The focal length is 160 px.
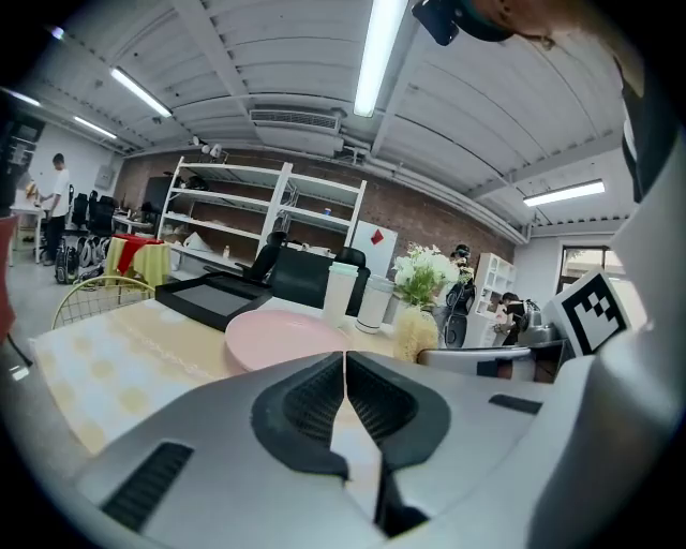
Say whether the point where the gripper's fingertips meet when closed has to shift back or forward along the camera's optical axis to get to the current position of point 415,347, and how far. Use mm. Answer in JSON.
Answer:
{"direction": "forward", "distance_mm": 39}

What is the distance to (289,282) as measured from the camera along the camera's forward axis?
4.523 feet

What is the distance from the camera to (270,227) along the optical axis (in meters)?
1.818

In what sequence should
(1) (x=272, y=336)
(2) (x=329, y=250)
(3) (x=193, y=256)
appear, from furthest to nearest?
1. (3) (x=193, y=256)
2. (2) (x=329, y=250)
3. (1) (x=272, y=336)

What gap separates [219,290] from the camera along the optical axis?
1.457ft

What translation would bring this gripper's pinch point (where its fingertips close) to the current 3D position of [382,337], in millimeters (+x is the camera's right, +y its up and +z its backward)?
(117, -153, -386)

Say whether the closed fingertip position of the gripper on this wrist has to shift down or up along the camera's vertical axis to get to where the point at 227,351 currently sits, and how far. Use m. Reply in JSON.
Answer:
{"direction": "down", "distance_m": 0.081}

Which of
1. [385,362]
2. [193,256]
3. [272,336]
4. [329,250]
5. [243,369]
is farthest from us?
[193,256]

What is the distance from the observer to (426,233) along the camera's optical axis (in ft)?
8.421

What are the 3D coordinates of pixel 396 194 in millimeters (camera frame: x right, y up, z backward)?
(878, 1312, -2483)

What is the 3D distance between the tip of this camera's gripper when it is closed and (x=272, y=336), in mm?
273

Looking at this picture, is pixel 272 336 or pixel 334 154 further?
pixel 334 154

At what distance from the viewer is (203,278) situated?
17.13 inches

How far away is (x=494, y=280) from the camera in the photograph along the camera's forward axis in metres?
2.447

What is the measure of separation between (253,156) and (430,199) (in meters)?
3.219

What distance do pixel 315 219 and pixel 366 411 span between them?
6.843 ft

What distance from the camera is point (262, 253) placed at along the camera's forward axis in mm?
1285

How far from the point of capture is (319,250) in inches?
72.34

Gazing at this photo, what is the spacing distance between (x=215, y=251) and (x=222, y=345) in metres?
2.785

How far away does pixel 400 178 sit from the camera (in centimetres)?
224.1

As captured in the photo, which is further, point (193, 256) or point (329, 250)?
point (193, 256)

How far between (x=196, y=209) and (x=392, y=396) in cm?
369.8

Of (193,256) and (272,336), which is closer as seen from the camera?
(272,336)

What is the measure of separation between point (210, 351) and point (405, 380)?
0.981 ft

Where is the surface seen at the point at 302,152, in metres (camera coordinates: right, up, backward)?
(-0.653, 1.947, -2.231)

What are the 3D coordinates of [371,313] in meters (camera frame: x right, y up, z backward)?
(0.087, -0.126, -0.492)

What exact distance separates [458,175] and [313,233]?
2587mm
